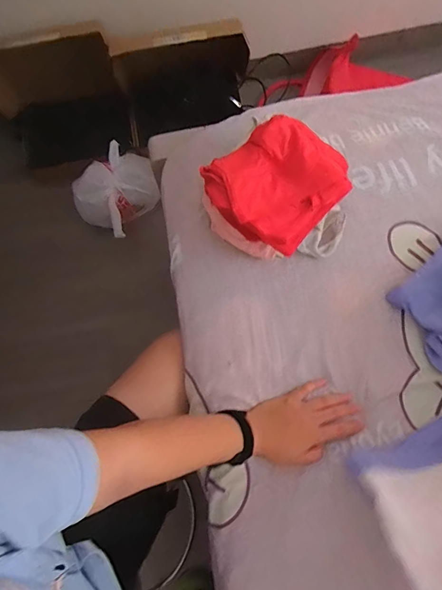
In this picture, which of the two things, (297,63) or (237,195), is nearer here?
(237,195)

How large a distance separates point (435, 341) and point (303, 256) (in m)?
0.22

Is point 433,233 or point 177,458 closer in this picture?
point 177,458

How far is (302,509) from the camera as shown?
0.50 meters

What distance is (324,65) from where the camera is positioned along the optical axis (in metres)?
1.33

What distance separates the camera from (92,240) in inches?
45.94

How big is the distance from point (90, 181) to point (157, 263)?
31.8 cm

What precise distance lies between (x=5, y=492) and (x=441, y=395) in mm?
543

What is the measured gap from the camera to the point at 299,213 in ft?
1.73

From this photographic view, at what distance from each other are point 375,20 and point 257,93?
1.613 ft

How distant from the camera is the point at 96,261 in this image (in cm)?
119.0

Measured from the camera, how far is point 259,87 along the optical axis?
125.7 centimetres

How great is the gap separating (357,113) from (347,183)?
0.722 feet

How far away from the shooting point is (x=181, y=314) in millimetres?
596

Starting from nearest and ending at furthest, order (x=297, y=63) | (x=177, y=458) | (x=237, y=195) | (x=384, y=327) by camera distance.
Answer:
(x=177, y=458) → (x=237, y=195) → (x=384, y=327) → (x=297, y=63)

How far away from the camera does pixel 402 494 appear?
42.3cm

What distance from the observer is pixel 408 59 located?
143.3cm

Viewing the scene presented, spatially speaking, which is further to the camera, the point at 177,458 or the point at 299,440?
the point at 299,440

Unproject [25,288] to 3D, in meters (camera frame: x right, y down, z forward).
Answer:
(-0.617, -0.020, 1.176)

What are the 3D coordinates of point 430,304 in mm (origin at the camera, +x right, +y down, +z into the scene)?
(314, 15, 557)

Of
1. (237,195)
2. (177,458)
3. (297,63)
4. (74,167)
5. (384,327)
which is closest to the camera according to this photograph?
(177,458)

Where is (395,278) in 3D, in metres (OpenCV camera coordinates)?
(0.274, -0.026, 0.584)

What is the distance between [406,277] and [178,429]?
0.42 meters
